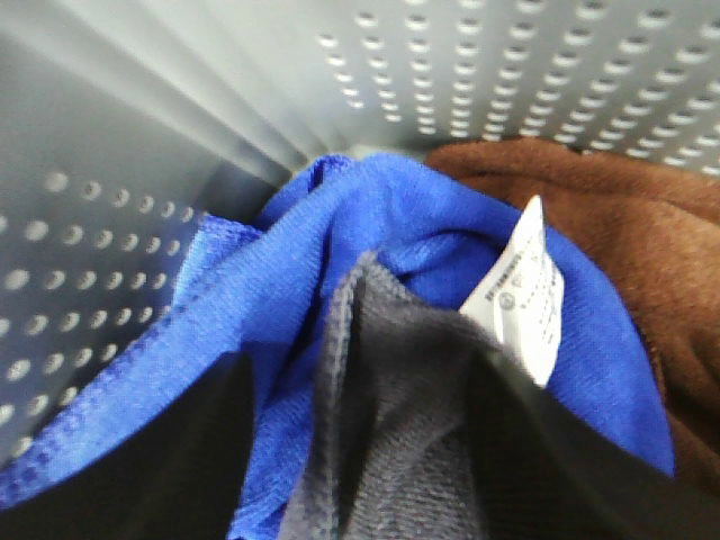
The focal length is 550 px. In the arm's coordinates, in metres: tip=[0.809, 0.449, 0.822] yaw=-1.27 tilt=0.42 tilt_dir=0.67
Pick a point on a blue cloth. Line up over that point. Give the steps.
Blue cloth: pixel (255, 286)
Where the gripper would land: (359, 388)
Offset right in the picture ≈ -0.027 m
Offset up in the picture ≈ 0.021 m
Picture right, in the arm's axes = (cos(yaw), sin(yaw)) = (cos(-1.27), sin(-1.27)) = (0.296, -0.955)
Picture up, in the arm's axes = (-sin(yaw), cos(yaw)) = (0.955, 0.296)
Move = offset right * picture right + offset up * picture up = -0.027 * (0.296, -0.955) + 0.021 * (0.955, 0.296) = (0.012, 0.032) m
Goal = tip + move = (0.809, 0.449) + (0.012, 0.032) = (0.821, 0.481) m
Distance to move = sqrt(0.012^2 + 0.032^2) = 0.034 m
Lined up already (within 0.02 m)? 0.034 >= 0.02, so no
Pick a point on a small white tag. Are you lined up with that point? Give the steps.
Small white tag: pixel (515, 303)
Where the gripper would land: (359, 388)
Offset right in the picture ≈ 0.033 m
Offset up in the picture ≈ 0.020 m
Picture right, in the arm's axes = (cos(yaw), sin(yaw)) = (cos(-1.27), sin(-1.27)) = (0.296, -0.955)
Picture up, in the arm's axes = (-sin(yaw), cos(yaw)) = (0.955, 0.296)
Move = offset right * picture right + offset up * picture up = 0.033 * (0.296, -0.955) + 0.020 * (0.955, 0.296) = (0.029, -0.026) m
Goal = tip + move = (0.809, 0.449) + (0.029, -0.026) = (0.838, 0.423) m
Distance to move = sqrt(0.029^2 + (-0.026)^2) = 0.039 m
Lined up (within 0.02 m)? 0.039 >= 0.02, so no
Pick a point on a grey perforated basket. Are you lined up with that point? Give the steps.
Grey perforated basket: pixel (153, 113)
Where the gripper would land: (359, 388)
Offset right in the picture ≈ -0.047 m
Offset up in the picture ≈ 0.061 m
Picture right, in the arm's axes = (cos(yaw), sin(yaw)) = (cos(-1.27), sin(-1.27)) = (0.296, -0.955)
Picture up, in the arm's axes = (-sin(yaw), cos(yaw)) = (0.955, 0.296)
Move = offset right * picture right + offset up * picture up = -0.047 * (0.296, -0.955) + 0.061 * (0.955, 0.296) = (0.044, 0.063) m
Goal = tip + move = (0.809, 0.449) + (0.044, 0.063) = (0.853, 0.512) m
Distance to move = sqrt(0.044^2 + 0.063^2) = 0.077 m
Lined up (within 0.02 m)? 0.077 >= 0.02, so no
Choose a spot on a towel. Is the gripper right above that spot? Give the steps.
Towel: pixel (644, 218)
Where the gripper would land: (359, 388)
Offset right in the picture ≈ 0.076 m
Offset up in the picture ≈ 0.041 m
Picture right, in the arm's axes = (cos(yaw), sin(yaw)) = (cos(-1.27), sin(-1.27)) = (0.296, -0.955)
Picture up, in the arm's axes = (-sin(yaw), cos(yaw)) = (0.955, 0.296)
Move = offset right * picture right + offset up * picture up = 0.076 * (0.296, -0.955) + 0.041 * (0.955, 0.296) = (0.062, -0.060) m
Goal = tip + move = (0.809, 0.449) + (0.062, -0.060) = (0.871, 0.389) m
Distance to move = sqrt(0.062^2 + (-0.060)^2) = 0.086 m
Lined up (within 0.02 m)? 0.086 >= 0.02, so no
